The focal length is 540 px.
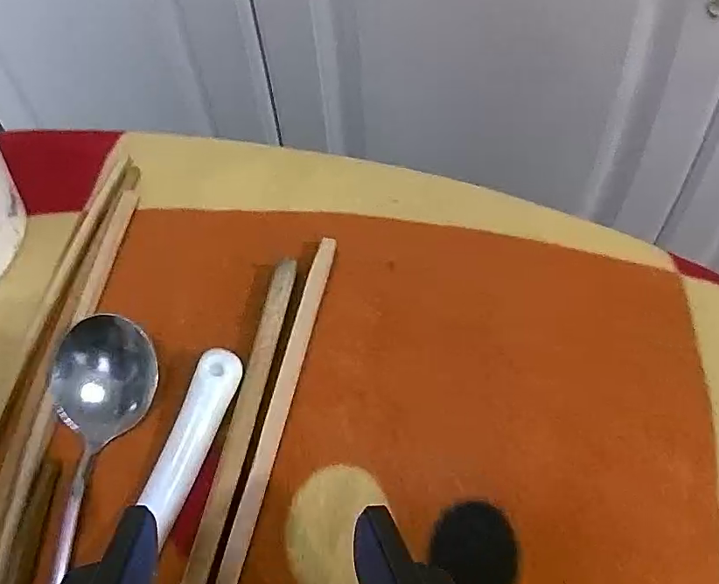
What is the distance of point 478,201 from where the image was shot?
21.8 cm

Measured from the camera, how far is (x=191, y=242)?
0.686ft

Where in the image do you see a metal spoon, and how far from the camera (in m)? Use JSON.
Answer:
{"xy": [102, 378], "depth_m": 0.153}

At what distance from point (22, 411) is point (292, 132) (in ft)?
1.583

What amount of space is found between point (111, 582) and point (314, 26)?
50.0cm

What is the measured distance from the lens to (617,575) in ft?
0.433

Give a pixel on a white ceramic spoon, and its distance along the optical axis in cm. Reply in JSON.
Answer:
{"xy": [194, 430], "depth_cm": 15.1}

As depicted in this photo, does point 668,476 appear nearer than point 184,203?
Yes

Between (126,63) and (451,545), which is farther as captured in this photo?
(126,63)

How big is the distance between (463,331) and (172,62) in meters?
0.503

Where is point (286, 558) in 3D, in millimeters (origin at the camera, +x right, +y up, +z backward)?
(-19, -74, -137)

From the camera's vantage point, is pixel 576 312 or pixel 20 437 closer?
pixel 20 437

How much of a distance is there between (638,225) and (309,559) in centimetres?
55.0

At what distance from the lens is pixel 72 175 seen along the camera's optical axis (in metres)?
0.245

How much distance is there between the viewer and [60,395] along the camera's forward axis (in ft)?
0.500

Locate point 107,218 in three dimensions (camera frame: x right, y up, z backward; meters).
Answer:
(-0.108, 0.036, -0.218)

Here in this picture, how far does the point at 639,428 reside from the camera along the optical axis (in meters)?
0.160

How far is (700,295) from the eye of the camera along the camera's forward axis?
0.631ft

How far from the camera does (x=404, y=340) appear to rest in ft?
0.589
